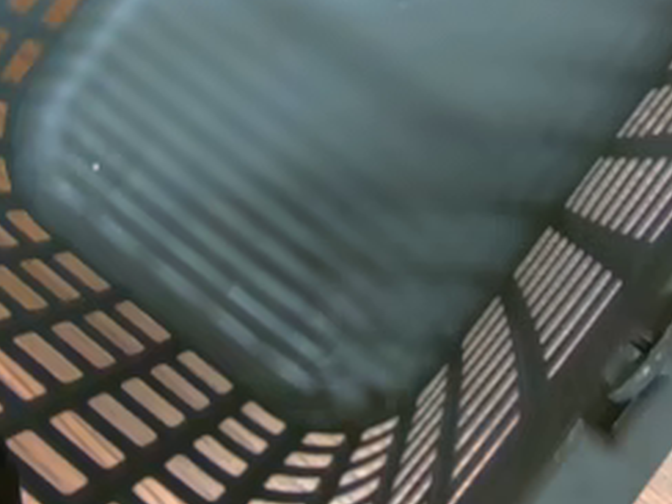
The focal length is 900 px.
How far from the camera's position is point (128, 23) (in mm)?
433

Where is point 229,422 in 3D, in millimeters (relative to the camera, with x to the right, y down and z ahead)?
(-42, 71, 397)

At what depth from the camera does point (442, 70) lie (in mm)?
402

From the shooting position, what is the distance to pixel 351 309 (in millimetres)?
418

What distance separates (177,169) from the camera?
431 millimetres

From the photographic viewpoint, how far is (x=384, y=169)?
0.41 metres

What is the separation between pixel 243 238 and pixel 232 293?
2.6 cm

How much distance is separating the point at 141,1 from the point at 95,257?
0.399 feet

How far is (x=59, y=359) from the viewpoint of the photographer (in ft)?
1.17

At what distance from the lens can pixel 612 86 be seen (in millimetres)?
382

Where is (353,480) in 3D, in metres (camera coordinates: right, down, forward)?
(0.009, 0.087, 0.358)

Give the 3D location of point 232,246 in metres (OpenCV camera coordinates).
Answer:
(-0.046, -0.004, 0.428)

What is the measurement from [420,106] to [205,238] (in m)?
0.12

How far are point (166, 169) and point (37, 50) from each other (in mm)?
78

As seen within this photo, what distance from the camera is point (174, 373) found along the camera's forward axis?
39.9cm

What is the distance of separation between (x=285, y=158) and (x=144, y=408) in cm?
12.8

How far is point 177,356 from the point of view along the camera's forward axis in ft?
1.36

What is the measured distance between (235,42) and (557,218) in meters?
0.17
